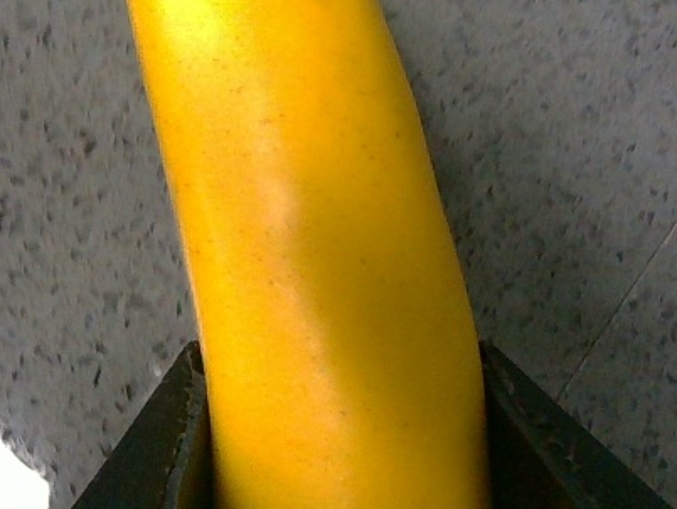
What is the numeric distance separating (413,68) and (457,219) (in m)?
0.03

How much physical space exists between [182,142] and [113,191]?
0.149 feet

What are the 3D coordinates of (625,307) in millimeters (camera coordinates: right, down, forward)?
(57, 10, 141)

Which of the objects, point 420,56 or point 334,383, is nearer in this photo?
point 334,383

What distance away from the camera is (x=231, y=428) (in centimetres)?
7.8

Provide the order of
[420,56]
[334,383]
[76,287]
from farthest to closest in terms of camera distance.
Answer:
[420,56] → [76,287] → [334,383]

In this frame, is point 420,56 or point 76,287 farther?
point 420,56

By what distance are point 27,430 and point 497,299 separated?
0.295 feet

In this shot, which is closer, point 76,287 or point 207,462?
point 207,462

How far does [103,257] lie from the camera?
4.66 inches

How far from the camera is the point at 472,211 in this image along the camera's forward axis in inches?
5.37

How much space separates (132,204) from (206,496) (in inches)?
2.35

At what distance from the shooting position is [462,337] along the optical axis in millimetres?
85

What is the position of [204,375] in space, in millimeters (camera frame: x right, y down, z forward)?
(-17, 16, 87)

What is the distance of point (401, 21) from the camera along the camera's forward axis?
137 millimetres

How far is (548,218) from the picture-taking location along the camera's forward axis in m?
0.14

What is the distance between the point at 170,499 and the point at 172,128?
0.141ft

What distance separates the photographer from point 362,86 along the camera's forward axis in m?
0.08

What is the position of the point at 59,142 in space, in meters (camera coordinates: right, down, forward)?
(-0.052, -0.021, 0.118)

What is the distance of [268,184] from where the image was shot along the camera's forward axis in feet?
0.25

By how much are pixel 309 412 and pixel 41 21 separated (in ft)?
0.31

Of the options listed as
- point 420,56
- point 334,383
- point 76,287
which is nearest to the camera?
point 334,383

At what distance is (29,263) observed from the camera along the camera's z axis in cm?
11.5
